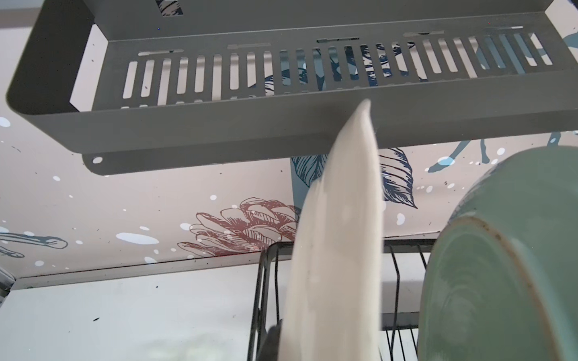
Prompt: what is distance of pixel (183, 117) to the camera
(in meters)
Response: The distance between the lens and pixel (183, 117) is 0.155 m.

Prompt: Check if pixel (207, 337) is closer to camera than pixel (217, 138).
Response: No

Prompt: Now find how far pixel (207, 337) is from pixel (97, 302). (in meters)
Response: The Euclidean distance from pixel (97, 302) to pixel (207, 337) measures 0.206 m.

Prompt: Depth to pixel (97, 302), please. (in meters)
Response: The distance from the camera to pixel (97, 302) is 0.472 m.

Prompt: In this image, which is closer: pixel (132, 339) or pixel (448, 133)?
Response: Measured from the camera, the closer of pixel (132, 339) and pixel (448, 133) is pixel (448, 133).

Prompt: From this vantage point, how far off is pixel (104, 347) (meters)?
Response: Looking through the camera, pixel (104, 347) is about 0.422 m away.

Prompt: Estimate the true distance between pixel (132, 339) and pixel (448, 133). (in meters)
Response: Measured in 3D, the distance from pixel (132, 339) to pixel (448, 133) is 0.498 m.

